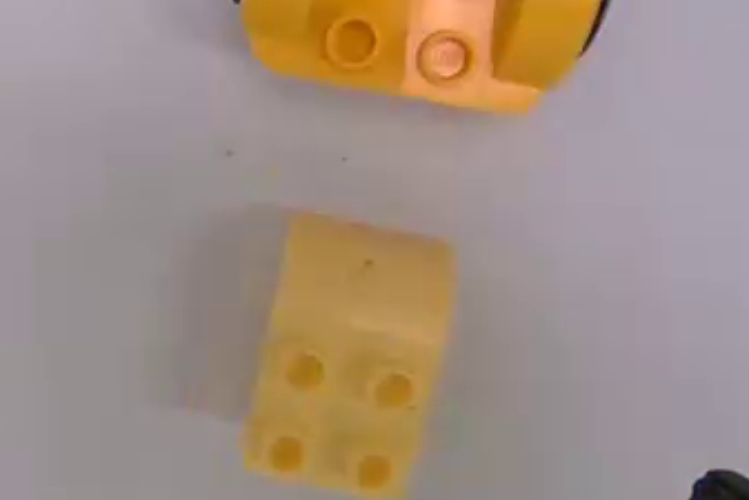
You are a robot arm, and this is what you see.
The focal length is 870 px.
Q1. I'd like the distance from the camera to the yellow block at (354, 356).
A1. ~152 mm.

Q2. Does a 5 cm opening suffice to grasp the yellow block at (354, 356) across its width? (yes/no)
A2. Yes.

